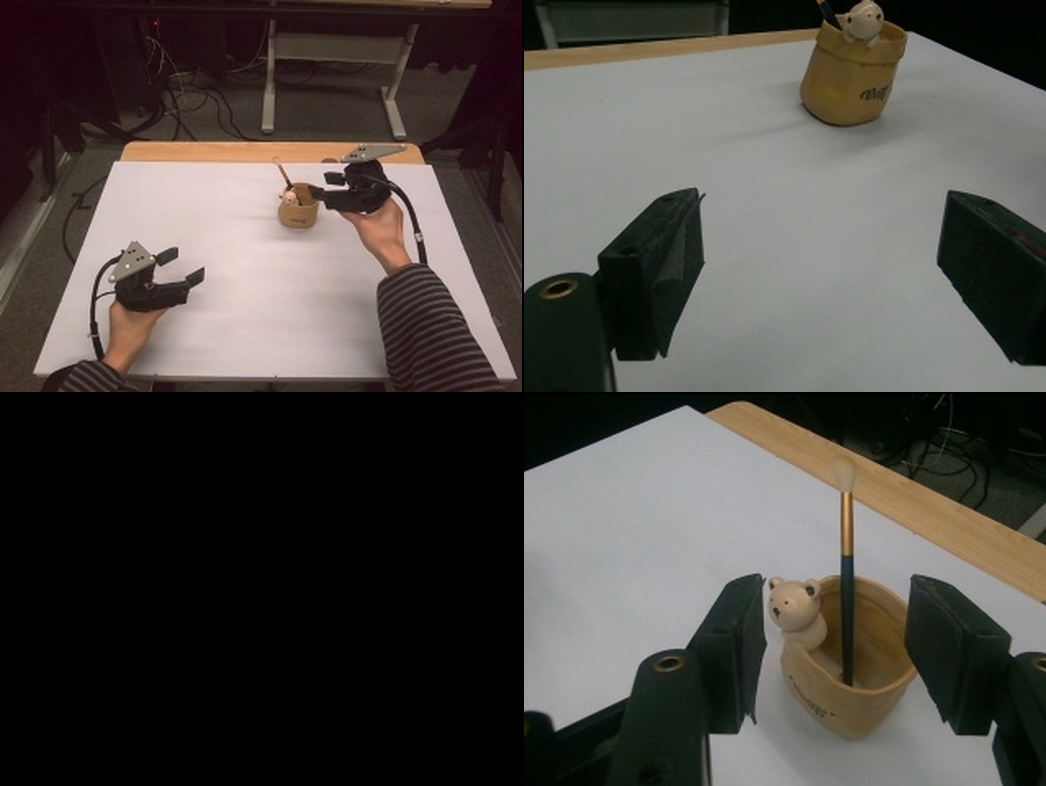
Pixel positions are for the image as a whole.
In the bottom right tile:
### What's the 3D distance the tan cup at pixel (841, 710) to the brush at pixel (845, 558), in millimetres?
84 millimetres

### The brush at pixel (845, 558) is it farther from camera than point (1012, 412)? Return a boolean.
false

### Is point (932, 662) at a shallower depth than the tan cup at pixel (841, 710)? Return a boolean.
true

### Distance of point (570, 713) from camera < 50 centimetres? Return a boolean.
true

